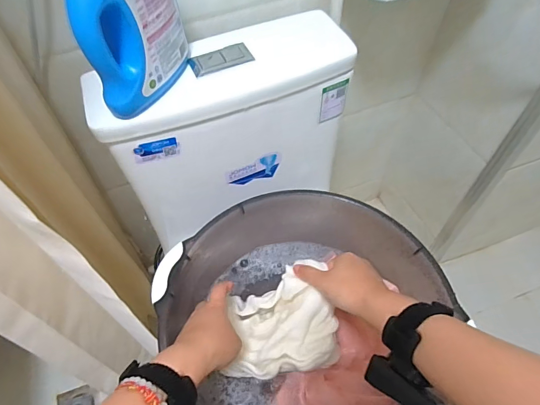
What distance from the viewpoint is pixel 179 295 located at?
1.655ft

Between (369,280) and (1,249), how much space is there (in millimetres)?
365

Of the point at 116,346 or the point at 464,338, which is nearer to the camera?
the point at 464,338

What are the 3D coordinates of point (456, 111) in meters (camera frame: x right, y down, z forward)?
(0.395, -0.193, 0.846)

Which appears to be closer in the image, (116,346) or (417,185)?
(116,346)

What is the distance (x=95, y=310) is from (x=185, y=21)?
0.44m

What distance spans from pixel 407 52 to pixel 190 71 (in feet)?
1.82

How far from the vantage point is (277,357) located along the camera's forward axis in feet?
1.59

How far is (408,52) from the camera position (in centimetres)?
85.6

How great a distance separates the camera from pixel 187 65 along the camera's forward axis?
51.5 cm

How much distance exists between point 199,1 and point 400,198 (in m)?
0.77

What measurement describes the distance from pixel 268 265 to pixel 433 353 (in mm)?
329

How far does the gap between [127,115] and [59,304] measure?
233 millimetres

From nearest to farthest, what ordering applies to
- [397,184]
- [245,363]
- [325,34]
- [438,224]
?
[245,363]
[325,34]
[438,224]
[397,184]

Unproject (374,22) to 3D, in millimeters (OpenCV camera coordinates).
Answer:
(205, -355, 776)

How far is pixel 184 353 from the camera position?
0.35 metres

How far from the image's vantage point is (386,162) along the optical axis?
109.8cm

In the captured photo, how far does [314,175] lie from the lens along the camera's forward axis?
742 mm

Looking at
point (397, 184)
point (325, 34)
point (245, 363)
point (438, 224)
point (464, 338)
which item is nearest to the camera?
point (464, 338)

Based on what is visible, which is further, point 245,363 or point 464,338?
point 245,363

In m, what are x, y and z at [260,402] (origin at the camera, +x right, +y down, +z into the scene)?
(-0.014, 0.268, 0.511)

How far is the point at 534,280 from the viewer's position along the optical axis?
1.04m

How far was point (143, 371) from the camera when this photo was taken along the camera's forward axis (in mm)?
316
